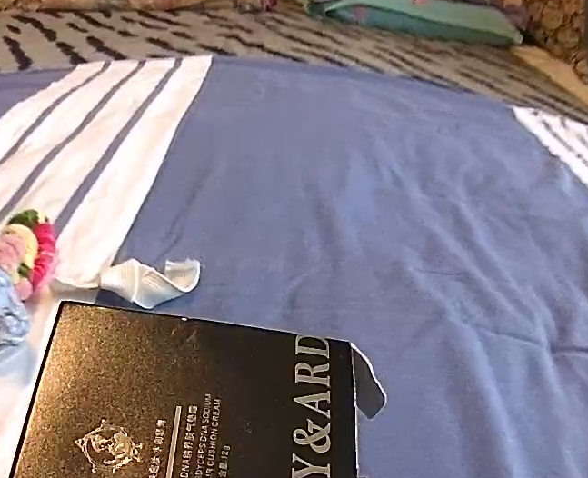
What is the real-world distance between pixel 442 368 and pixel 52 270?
0.707 ft

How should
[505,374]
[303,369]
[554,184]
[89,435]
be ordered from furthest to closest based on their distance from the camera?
[554,184]
[505,374]
[303,369]
[89,435]

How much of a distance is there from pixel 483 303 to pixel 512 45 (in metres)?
1.338

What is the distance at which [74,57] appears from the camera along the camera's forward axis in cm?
88.7

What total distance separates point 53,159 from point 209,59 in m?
0.410

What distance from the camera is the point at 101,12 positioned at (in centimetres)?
132.8

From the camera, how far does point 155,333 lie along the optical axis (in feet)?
0.406

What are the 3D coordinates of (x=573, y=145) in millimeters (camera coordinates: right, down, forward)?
(402, -148, 726)

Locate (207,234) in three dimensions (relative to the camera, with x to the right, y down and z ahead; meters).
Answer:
(-0.054, -0.003, 0.351)

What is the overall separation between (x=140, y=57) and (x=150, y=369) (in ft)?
2.735

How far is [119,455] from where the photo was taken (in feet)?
0.330

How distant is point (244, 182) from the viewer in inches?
16.67

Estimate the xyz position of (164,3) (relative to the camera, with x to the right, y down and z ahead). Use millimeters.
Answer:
(-296, -619, 1337)

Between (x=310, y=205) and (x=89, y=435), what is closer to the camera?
(x=89, y=435)

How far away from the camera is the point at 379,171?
18.96 inches

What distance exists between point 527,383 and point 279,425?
207 mm

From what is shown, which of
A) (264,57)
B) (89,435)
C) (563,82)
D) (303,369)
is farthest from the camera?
(563,82)

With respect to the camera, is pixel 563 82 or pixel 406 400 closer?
pixel 406 400

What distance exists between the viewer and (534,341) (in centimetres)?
30.9

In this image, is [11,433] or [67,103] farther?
[67,103]

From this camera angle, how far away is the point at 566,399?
26.8cm

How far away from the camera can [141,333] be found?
0.123 meters

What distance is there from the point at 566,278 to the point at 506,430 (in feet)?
0.639
